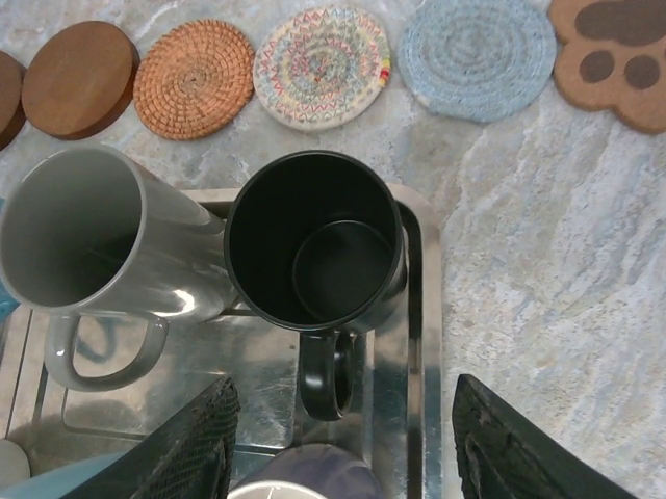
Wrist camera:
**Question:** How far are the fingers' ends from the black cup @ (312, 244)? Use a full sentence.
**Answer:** The distance separating the black cup @ (312, 244) from the fingertips is 0.177 m.

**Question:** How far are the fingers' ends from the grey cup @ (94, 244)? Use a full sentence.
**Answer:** The gap between the jaw tips and the grey cup @ (94, 244) is about 0.194 m.

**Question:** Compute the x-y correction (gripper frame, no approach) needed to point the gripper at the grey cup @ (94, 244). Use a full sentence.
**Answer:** In the gripper's own frame, pointing the fingers straight at the grey cup @ (94, 244) calls for a shift of 0.139 m left and 0.023 m down.

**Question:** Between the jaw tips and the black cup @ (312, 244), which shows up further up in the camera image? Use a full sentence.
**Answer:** In the camera image, the black cup @ (312, 244) appears further up.

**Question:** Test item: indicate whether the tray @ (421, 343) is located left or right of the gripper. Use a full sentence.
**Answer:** Horizontally, the tray @ (421, 343) is offset from the gripper to the right.

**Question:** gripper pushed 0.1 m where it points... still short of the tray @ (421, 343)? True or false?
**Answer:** true

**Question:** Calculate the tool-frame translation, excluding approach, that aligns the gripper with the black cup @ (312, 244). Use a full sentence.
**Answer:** The in-plane displacement from the gripper axis to the black cup @ (312, 244) amounts to 0.020 m left and 0.041 m down.

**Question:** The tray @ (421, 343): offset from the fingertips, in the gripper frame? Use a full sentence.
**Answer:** In the gripper's own frame, the offset from the fingertips to the tray @ (421, 343) is 0.048 m right, 0.087 m down and 0.128 m forward.

